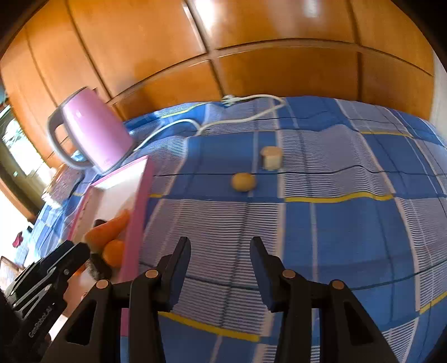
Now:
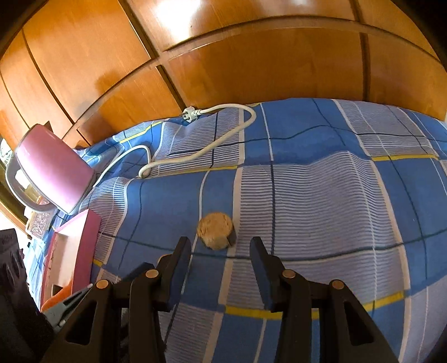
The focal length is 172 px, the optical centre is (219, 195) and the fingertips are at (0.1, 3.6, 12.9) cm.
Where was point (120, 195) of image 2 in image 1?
[178, 147]
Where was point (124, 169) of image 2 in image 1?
[175, 133]
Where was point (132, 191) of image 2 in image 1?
[192, 143]
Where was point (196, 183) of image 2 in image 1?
[246, 138]
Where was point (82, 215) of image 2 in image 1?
[139, 161]
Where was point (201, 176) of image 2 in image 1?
[250, 134]
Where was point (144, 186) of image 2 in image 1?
[203, 140]
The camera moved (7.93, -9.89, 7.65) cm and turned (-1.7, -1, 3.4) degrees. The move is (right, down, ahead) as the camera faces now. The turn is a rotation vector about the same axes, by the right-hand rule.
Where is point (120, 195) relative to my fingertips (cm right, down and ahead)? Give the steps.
Match in image 1: (178, 147)
Lens distortion: too large to triangulate
Estimated depth ~ 24.4 cm
Right of the camera ~ -15.9 cm
Down from the camera ~ 0.0 cm
Offset = (right, down, depth) - fingertips = (-15.9, 0.0, 24.4) - (0.1, 3.6, 12.9) = (-16.0, -3.6, 11.5) cm
Is that point where the fingertips would close? no
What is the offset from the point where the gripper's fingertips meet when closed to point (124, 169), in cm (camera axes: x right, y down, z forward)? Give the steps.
Match in image 1: (175, 133)
Lens distortion: too large to triangulate
Estimated depth ~ 29.0 cm
Right of the camera ~ -18.2 cm
Down from the camera ~ -4.8 cm
Offset = (right, down, depth) - fingertips = (-18.2, -4.8, 29.0) - (0.1, 3.6, 12.9) = (-18.3, -8.4, 16.1) cm
Is that point where the fingertips would close? no
